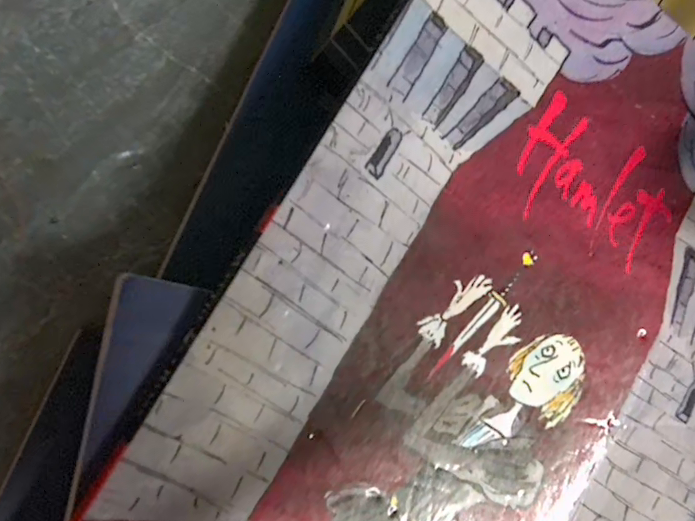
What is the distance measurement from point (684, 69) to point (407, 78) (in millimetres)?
78

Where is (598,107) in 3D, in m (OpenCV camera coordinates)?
(0.064, -0.036, 0.167)

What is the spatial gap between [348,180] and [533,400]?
0.068m

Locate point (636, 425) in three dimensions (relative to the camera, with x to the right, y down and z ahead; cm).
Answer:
(7.5, 4.0, 16.6)

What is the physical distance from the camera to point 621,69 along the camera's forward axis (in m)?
0.168

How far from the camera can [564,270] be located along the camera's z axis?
0.163 metres

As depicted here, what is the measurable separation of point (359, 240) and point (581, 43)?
75 millimetres

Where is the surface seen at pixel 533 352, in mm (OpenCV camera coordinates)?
(46, 21, 161)

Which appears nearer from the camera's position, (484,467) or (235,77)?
(484,467)

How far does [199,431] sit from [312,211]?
1.90 inches

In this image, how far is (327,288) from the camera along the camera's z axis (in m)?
0.147

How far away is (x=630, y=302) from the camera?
0.548ft

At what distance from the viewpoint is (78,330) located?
0.163 m

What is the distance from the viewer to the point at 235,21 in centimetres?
18.0

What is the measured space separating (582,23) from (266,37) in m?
0.082

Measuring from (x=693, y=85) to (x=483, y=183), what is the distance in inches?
2.61

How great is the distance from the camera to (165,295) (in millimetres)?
141

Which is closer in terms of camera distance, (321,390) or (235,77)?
(321,390)

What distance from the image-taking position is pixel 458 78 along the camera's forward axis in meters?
0.157

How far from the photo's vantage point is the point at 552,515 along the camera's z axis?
161 mm

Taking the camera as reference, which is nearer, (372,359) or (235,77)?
(372,359)
